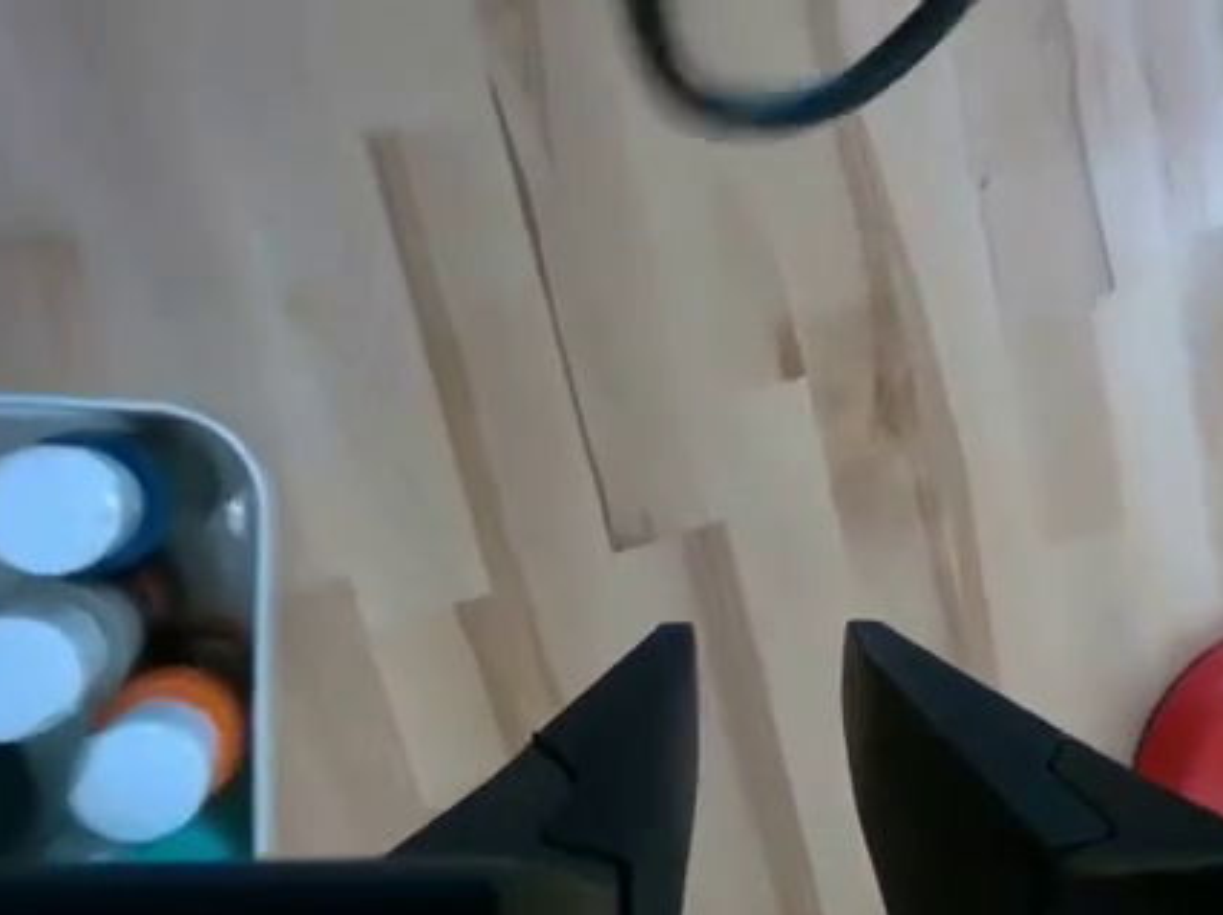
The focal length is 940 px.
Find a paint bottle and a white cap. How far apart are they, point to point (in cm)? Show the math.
Paint bottle: at (44, 651), depth ≈ 19.6 cm
White cap: at (56, 499), depth ≈ 19.5 cm
Difference across the image ≈ 3.2 cm
Depth difference = 19.6 − 19.5 = 0.1 cm
Total distance = √(difference across the image² + depth difference²) = √(3.2² + 0.1²) = 3.2 cm
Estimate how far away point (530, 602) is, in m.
0.33
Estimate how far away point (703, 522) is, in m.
0.34
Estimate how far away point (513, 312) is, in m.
0.32
